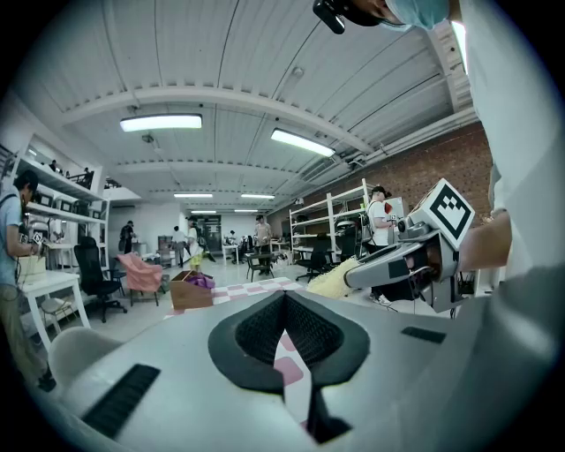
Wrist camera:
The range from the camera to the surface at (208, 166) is 111.5 inches.
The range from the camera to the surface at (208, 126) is 69.4 inches.
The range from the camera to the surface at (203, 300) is 17.1 inches.
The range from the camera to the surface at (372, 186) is 91.7 inches.
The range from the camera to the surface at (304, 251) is 148.4 inches.
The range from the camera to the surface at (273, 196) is 188.9 inches.
